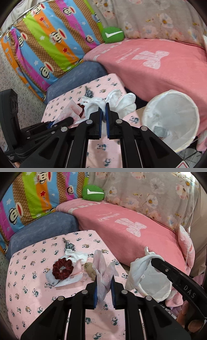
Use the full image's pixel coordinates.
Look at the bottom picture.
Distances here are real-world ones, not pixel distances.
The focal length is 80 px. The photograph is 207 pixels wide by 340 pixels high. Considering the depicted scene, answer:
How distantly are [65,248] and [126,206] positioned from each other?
3.301ft

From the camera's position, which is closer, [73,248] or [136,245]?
[73,248]

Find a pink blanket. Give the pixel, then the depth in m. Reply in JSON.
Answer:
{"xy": [129, 230], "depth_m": 0.486}

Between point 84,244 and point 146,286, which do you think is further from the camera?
point 146,286

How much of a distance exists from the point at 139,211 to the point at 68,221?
2.859 ft

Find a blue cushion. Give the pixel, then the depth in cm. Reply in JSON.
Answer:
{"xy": [42, 229], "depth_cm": 47.3}

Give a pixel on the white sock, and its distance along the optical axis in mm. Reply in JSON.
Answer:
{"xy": [140, 270], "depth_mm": 139}

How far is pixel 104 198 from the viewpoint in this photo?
1.01 meters

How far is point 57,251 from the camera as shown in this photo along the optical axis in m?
0.34

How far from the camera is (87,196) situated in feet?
2.94

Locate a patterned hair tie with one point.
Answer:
(68, 245)

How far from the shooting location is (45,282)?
0.764 ft

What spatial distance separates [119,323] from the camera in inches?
7.50

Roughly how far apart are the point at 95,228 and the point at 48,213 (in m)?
0.70

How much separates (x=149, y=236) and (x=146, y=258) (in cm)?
47.0

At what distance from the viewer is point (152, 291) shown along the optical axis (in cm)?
43.2

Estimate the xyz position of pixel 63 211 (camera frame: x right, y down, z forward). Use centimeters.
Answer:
(-46.9, -50.9, 69.2)

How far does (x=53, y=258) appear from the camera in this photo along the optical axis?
313 millimetres

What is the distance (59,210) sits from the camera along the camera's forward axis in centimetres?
71.2

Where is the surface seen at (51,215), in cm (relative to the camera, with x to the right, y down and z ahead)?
(-61.3, -47.0, 65.4)

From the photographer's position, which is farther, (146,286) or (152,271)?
(146,286)

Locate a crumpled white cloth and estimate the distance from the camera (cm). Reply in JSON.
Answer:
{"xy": [76, 254], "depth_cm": 30.6}

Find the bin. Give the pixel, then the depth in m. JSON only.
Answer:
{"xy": [155, 288], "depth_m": 0.413}
